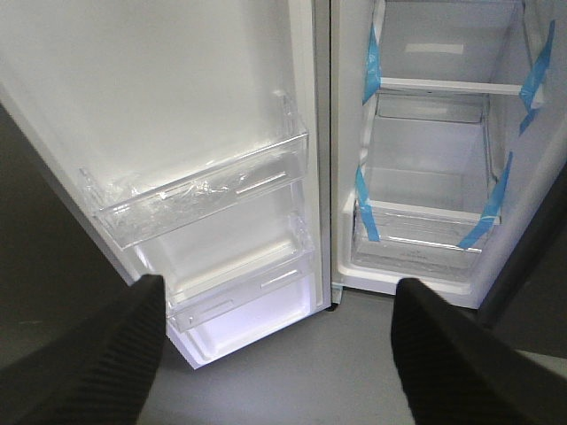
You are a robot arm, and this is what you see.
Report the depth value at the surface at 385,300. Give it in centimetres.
120.4 cm
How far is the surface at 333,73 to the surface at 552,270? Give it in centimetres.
55.1 cm
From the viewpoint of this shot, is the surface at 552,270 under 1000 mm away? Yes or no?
yes
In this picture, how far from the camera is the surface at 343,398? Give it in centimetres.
106.7 cm
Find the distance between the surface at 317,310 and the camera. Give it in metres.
1.091 m
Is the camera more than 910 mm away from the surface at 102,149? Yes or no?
no
